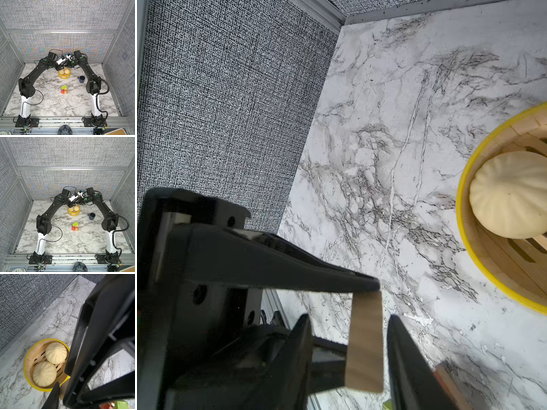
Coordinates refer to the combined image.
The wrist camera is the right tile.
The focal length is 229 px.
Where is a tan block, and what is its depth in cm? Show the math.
Location: (365, 343)
Endpoints: (348, 341), (383, 341)
Span in pixels = 383 - 348 = 35 px
True span ~ 1.4 cm
Depth = focal length * true span / span in pixels = 229 * 1.4 / 35 = 9.2 cm
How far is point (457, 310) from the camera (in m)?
0.285
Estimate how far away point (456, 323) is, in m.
0.284
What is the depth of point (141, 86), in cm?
49.0
